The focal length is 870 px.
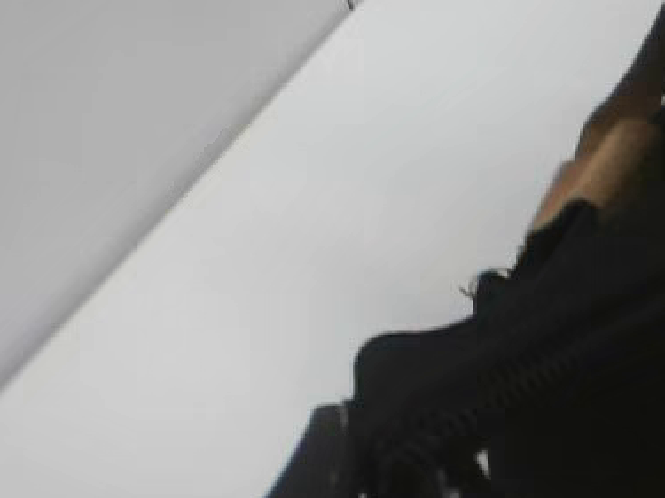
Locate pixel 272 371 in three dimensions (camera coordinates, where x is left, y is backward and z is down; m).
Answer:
(0.029, -0.415, 0.058)

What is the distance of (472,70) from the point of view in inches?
19.02

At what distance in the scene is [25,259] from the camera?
1.703ft

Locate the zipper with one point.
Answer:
[596,330]

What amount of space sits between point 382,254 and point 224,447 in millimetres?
119

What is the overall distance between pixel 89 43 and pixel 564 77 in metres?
0.258

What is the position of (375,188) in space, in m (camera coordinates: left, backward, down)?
(-0.023, -0.460, -0.032)

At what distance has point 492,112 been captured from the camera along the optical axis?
461 millimetres

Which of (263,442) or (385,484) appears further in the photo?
(263,442)

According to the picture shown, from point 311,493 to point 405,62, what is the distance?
44.0cm

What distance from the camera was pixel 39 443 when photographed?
0.445m

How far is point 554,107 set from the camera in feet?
1.470

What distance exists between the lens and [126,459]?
418mm

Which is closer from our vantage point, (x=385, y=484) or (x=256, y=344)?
(x=385, y=484)

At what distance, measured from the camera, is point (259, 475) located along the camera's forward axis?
386 millimetres

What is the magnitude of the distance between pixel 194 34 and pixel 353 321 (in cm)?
21.7

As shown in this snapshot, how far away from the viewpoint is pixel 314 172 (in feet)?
1.591

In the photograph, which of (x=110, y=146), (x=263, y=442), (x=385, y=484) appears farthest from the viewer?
(x=110, y=146)
